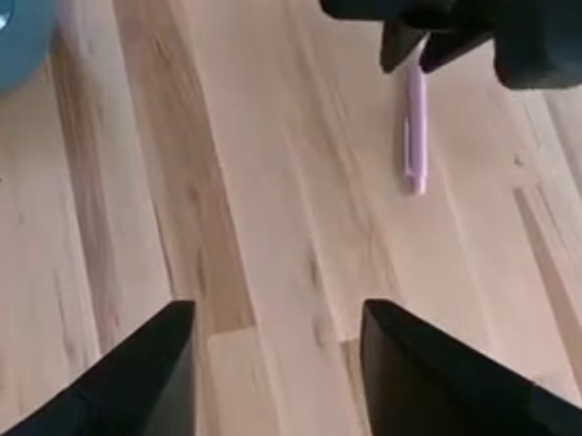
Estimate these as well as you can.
the spot at pixel 523,231 z distance from camera (cm): 45.2
the spot at pixel 39,41 z distance from camera (cm): 36.8
the spot at pixel 379,322 z distance from camera (cm): 10.0
the spot at pixel 257,227 z distance from camera (cm): 40.9
